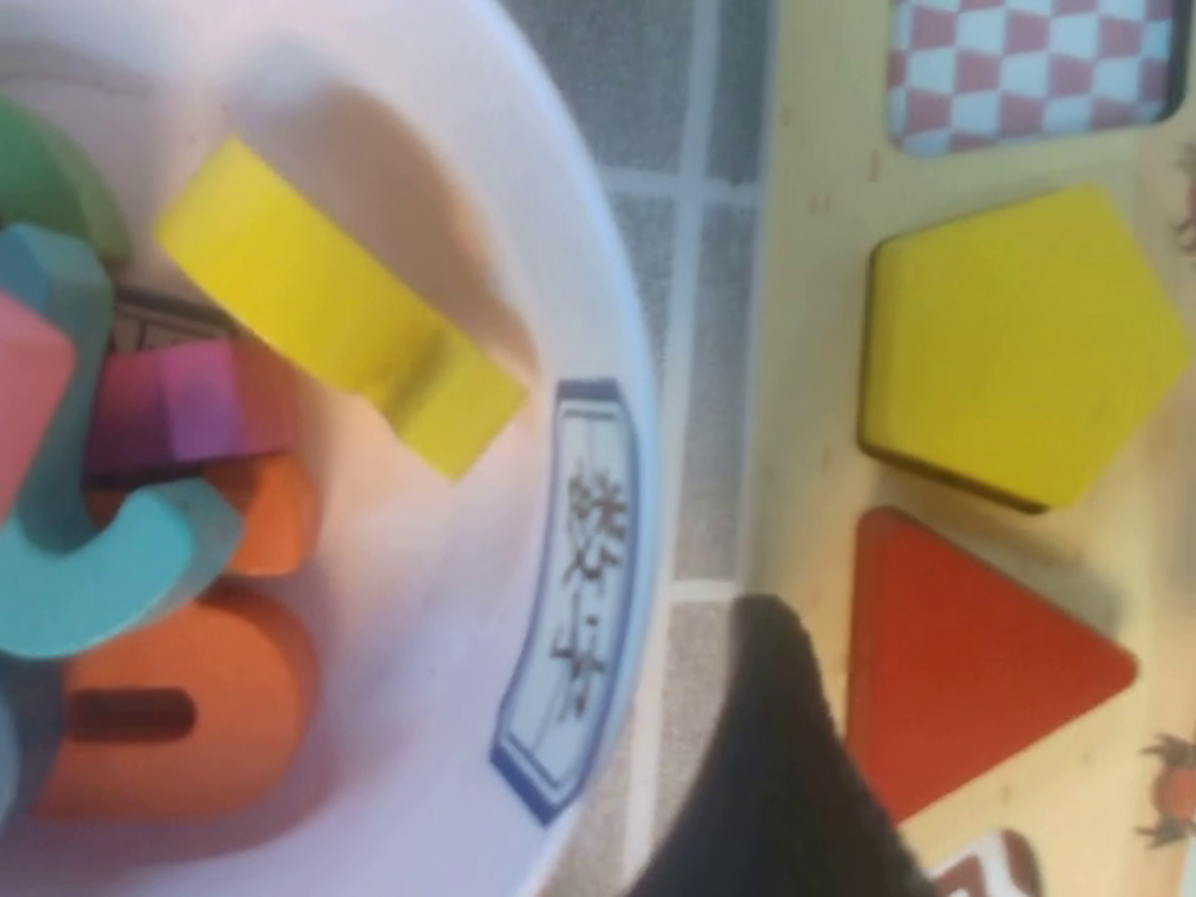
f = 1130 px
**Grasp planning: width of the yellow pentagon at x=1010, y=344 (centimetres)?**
3.6 centimetres

